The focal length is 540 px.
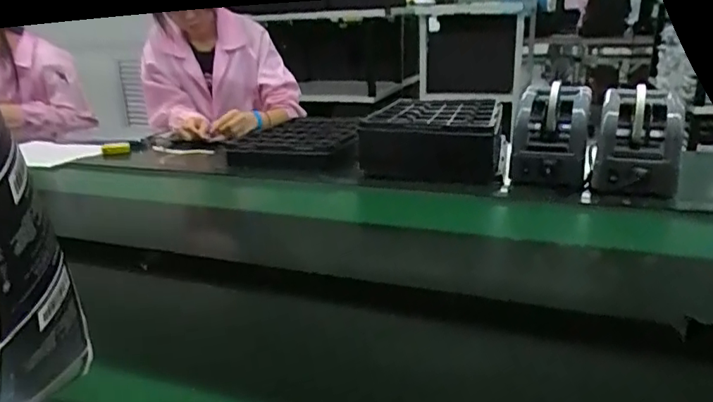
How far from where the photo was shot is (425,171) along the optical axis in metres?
0.856

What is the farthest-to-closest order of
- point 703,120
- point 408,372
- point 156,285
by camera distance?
point 703,120, point 156,285, point 408,372

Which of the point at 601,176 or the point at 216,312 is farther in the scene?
the point at 601,176

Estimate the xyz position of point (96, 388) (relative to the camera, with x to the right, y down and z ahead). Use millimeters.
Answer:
(-213, 154, 443)

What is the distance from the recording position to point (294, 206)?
36.42 inches

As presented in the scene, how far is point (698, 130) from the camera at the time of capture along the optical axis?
2347mm

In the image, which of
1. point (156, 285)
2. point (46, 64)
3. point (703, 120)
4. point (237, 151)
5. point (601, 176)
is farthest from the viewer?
point (703, 120)

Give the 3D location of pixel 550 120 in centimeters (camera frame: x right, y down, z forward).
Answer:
(32.1, -13.3, 89.1)

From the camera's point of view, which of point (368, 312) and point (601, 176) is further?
point (601, 176)

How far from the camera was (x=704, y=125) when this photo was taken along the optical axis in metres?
2.347

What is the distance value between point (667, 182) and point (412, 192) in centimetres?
37.5

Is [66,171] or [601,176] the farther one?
[66,171]

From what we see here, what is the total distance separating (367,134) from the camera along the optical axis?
0.912 metres

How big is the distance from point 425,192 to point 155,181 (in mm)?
560

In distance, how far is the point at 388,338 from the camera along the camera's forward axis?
0.557m

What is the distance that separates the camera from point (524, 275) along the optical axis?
2.543 ft

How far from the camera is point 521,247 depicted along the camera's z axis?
732mm

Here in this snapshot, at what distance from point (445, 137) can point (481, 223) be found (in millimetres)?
156

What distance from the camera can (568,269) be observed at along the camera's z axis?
2.607 feet

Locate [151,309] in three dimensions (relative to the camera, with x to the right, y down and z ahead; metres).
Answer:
(-0.291, 0.153, 0.764)

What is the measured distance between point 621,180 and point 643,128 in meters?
0.094

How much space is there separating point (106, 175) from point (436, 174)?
689mm

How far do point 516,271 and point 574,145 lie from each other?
0.792ft
